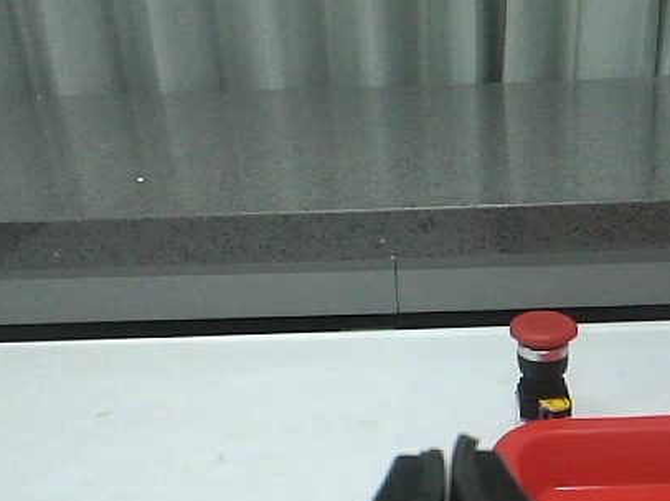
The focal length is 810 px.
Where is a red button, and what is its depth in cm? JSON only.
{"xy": [540, 330], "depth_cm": 45.0}
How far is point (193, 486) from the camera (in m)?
0.458
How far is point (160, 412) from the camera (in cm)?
53.4
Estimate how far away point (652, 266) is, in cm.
62.3
